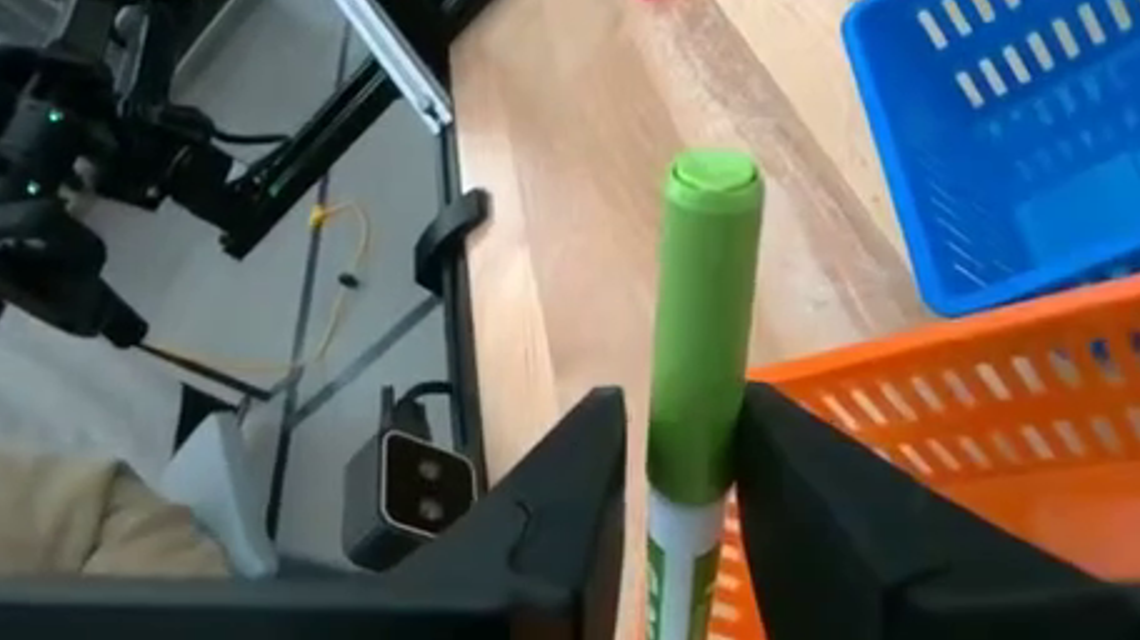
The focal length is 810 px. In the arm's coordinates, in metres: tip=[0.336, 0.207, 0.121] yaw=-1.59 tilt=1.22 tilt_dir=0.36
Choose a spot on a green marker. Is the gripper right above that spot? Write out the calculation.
Green marker: at (703, 298)
Where the gripper would land: (1045, 622)
Error right in the image ≈ 0.020 m (as if seen from straight overhead; perspective puts the point's pixel left of the landing spot)
Error up in the image ≈ -0.001 m
Image right, in the arm's axes = (cos(yaw), sin(yaw)) = (cos(-1.59), sin(-1.59)) = (-0.019, -1.000)
Image up, in the arm's axes = (-sin(yaw), cos(yaw)) = (1.000, -0.019)
Move = error right × image right + error up × image up = 0.020 × (-0.019, -1.000) + (-0.001) × (1.000, -0.019) = (-0.001, -0.020) m
Goal = tip + move = (0.336, 0.207) + (-0.001, -0.020) = (0.335, 0.187) m
Length of the move = √((-0.001)² + (-0.020)²) = 0.02002 m
Lined up (within 0.02 m)? 0.02002 ≥ 0.02, so no
